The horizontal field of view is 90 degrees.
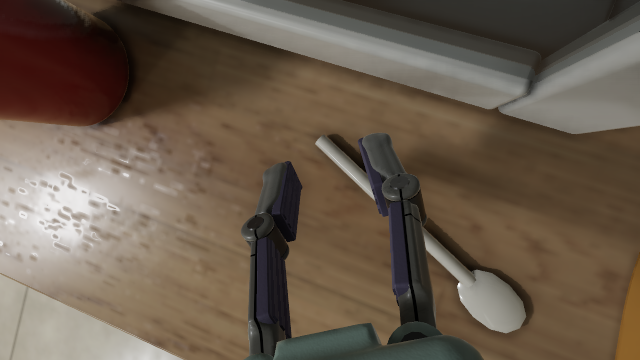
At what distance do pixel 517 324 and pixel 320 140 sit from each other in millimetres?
145

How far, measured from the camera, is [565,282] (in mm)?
171

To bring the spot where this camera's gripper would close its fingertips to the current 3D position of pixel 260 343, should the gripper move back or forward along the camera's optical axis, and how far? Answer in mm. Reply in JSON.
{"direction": "back", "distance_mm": 52}

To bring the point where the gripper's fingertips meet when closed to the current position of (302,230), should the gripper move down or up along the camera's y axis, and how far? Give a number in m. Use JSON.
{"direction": "down", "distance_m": 0.029}

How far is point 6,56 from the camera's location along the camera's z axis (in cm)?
13.8

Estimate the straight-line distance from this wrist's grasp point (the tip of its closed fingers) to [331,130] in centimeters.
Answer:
6.6

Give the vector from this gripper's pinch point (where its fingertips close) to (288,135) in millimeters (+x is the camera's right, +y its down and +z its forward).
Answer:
(-23, -28, 63)

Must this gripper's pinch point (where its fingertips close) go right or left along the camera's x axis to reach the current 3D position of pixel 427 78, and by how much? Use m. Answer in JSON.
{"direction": "right", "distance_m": 0.043}

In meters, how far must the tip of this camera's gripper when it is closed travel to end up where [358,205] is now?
0.06

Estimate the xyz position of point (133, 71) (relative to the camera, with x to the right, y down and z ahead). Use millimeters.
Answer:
(-121, -70, 208)

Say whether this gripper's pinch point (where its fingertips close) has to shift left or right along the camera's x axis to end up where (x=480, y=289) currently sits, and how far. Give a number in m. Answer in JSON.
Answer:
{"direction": "right", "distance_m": 0.082}

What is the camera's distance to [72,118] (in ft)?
0.62

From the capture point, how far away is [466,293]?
0.17 meters

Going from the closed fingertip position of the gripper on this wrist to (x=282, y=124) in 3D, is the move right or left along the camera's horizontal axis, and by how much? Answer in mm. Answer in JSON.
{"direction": "left", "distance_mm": 27}

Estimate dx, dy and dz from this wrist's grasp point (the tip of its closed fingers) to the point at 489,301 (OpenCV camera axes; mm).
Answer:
(87, 63, 41)

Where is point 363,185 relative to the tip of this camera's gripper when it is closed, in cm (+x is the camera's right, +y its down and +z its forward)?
(2.0, 0.2, 5.0)

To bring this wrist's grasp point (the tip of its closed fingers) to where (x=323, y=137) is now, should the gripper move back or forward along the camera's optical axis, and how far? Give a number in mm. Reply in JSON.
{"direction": "forward", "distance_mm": 52}

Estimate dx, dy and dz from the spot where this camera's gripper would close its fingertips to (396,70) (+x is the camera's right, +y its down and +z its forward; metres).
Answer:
(0.031, -0.051, 0.015)
